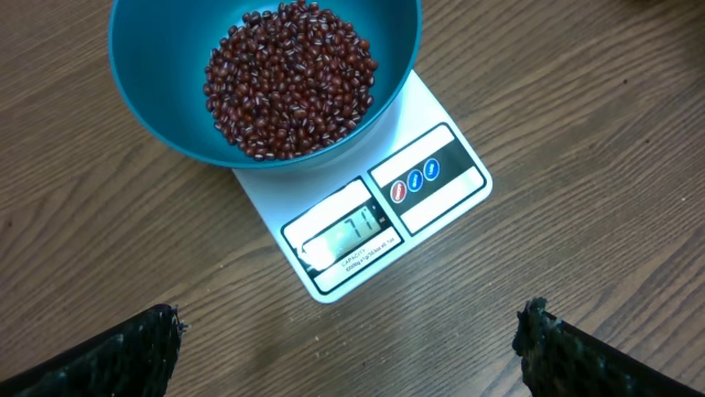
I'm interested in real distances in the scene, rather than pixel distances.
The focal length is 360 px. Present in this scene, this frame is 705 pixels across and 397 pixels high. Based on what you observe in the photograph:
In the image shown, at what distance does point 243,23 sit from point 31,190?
0.216 metres

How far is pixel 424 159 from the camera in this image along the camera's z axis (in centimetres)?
25.5

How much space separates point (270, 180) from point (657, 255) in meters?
0.283

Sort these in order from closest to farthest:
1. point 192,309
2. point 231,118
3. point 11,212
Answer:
1. point 231,118
2. point 192,309
3. point 11,212

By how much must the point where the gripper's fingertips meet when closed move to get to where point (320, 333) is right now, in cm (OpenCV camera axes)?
(-2.3, 6.1, 15.7)

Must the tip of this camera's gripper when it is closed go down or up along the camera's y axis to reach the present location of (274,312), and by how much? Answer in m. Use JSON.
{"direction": "down", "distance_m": 0.047}

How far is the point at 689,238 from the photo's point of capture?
0.256 m

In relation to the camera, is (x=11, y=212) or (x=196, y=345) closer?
(x=196, y=345)

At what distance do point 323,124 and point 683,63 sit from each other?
295 millimetres

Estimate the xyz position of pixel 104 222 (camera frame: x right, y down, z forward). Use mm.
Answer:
(-194, 18, 275)

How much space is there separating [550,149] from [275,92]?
20.9 centimetres

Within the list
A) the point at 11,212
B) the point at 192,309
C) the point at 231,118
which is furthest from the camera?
the point at 11,212

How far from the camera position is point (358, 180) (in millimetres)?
252

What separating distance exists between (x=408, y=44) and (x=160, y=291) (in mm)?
241

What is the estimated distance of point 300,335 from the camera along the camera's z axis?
0.829 feet

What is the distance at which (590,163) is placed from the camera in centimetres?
27.0

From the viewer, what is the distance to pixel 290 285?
0.260 m

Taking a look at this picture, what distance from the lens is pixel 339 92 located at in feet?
0.770

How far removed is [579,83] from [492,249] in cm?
15.4

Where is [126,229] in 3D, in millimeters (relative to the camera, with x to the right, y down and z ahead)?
(-176, 23, 273)

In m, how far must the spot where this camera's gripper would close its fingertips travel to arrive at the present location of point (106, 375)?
0.054

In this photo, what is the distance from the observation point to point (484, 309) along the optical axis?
0.252 metres

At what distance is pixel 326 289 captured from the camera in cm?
24.3

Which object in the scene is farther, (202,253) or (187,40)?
(202,253)

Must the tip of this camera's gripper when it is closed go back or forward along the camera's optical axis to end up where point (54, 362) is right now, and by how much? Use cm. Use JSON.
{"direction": "back", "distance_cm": 3.2}

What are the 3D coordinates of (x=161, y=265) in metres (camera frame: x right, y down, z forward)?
(-0.145, 0.049, 0.267)

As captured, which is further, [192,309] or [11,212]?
[11,212]
